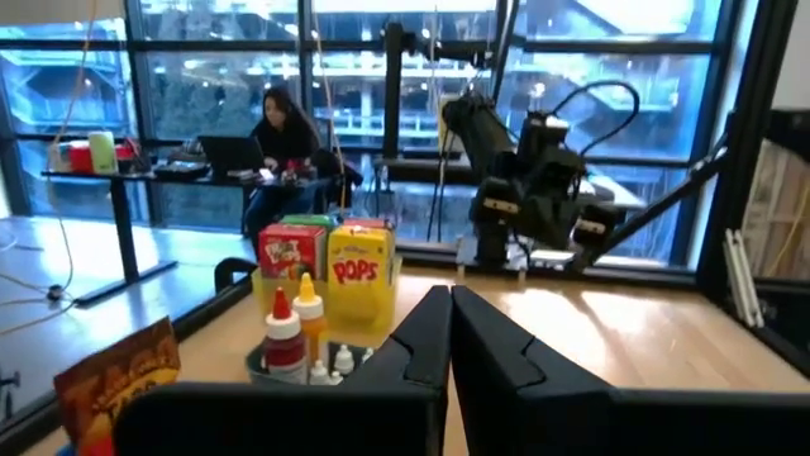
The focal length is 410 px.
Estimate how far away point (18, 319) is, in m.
2.221
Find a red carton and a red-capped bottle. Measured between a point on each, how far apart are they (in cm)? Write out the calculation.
Red carton: at (291, 242), depth ≈ 50.8 cm
Red-capped bottle: at (285, 342), depth ≈ 34.0 cm
Difference across the image ≈ 9.0 cm
Depth difference = 50.8 - 34.0 = 16.8 cm
Straight-line distance = sqrt(difference across the image^2 + depth difference^2) = sqrt(9.0^2 + 16.8^2) = 19.1 cm
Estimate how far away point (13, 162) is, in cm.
378.5
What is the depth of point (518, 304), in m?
0.617
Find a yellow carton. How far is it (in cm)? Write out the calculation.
Position in the image: (361, 264)
Edges: (358, 332), (363, 227)
Span in the image = sqrt((363 - 358)^2 + (332 - 227)^2) = 105 px
Actual span ≈ 13.4 cm
Depth = focal length * actual span / span in the image = 410 * 13.4 / 105 = 52.3 cm
